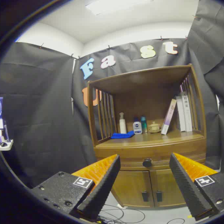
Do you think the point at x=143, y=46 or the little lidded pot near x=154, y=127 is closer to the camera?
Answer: little lidded pot near x=154, y=127
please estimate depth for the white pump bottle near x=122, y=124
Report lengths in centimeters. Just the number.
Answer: 95.8
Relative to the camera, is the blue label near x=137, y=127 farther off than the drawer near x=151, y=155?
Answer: yes
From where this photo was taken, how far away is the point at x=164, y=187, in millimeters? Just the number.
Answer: 408
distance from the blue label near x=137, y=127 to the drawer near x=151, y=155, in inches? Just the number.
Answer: 18.0
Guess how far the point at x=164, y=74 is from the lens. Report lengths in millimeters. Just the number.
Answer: 605
